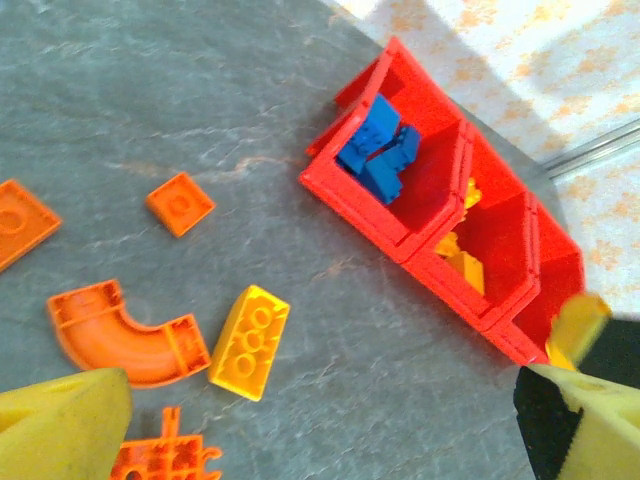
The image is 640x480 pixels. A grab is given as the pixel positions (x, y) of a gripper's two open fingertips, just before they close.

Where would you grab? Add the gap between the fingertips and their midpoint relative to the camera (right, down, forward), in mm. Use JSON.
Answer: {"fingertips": [[148, 176], [205, 238]], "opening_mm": 54, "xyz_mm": [-91, -22, 261]}

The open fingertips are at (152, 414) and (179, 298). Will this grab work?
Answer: Yes

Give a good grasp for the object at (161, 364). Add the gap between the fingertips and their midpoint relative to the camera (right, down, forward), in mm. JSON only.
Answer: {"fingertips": [[157, 412], [181, 300]], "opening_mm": 63, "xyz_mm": [-83, 64, 225]}

